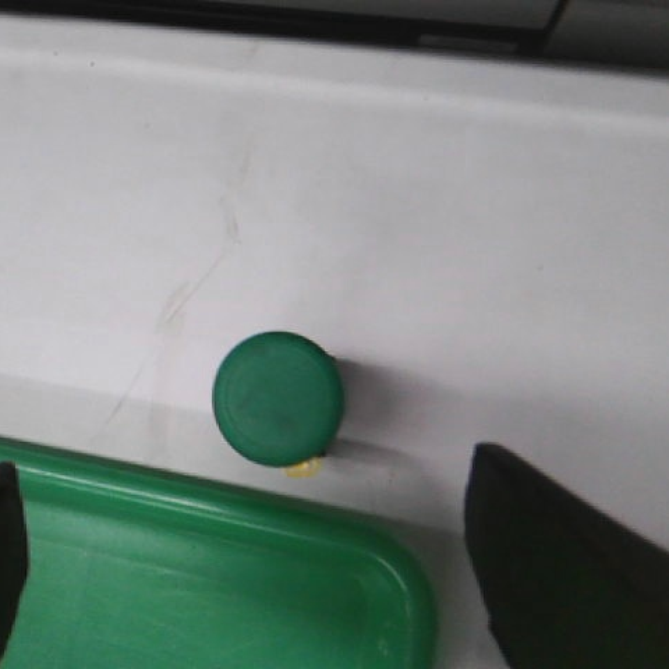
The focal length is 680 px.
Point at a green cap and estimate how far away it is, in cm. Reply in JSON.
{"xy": [280, 397], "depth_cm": 19.8}
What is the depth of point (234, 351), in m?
0.203
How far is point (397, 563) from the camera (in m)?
0.230
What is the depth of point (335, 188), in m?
0.284
